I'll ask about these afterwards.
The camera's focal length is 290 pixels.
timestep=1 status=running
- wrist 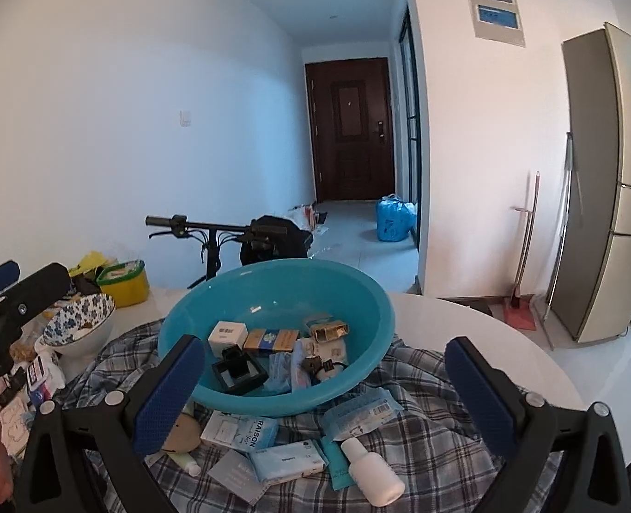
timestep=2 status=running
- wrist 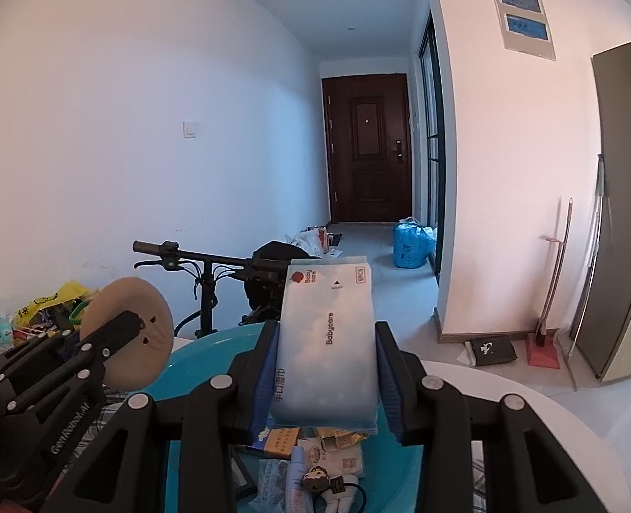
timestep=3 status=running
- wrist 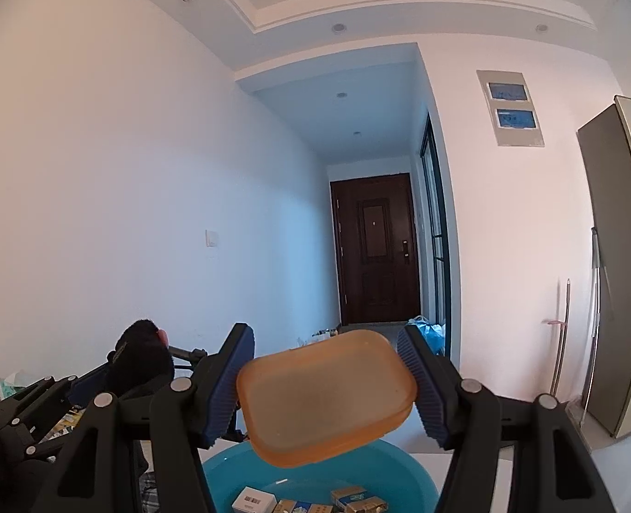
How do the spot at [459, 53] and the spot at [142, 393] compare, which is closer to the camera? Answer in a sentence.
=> The spot at [142, 393] is closer.
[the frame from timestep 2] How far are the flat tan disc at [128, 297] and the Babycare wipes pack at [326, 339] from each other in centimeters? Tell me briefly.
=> roughly 14.3 cm
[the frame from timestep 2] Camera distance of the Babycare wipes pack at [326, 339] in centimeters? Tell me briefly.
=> About 10.6 cm.
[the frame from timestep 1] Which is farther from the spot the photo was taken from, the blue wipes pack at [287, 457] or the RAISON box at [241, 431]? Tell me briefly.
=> Farther: the RAISON box
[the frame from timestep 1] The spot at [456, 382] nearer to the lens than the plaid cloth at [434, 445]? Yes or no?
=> Yes.
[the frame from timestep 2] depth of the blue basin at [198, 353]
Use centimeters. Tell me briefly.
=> About 35.9 cm.
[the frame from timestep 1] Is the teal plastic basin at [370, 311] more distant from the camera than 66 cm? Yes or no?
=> No.
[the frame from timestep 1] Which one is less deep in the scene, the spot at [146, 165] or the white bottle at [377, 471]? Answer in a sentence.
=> The white bottle at [377, 471] is closer to the camera.
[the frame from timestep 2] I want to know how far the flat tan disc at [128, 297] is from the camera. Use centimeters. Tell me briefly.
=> 16.2 cm, roughly.
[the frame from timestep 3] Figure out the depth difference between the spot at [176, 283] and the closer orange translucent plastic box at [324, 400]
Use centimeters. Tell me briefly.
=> About 108.9 cm further away.
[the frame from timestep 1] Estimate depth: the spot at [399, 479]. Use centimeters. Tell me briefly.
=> Estimated at 20.7 cm.
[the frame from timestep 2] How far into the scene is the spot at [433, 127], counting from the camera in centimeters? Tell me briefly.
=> Around 227.2 cm.
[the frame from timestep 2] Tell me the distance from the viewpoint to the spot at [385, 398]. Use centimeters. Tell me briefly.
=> Roughly 8.5 cm from the viewpoint.
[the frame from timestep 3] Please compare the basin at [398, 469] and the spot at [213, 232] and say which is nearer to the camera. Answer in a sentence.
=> The basin at [398, 469] sits closer.
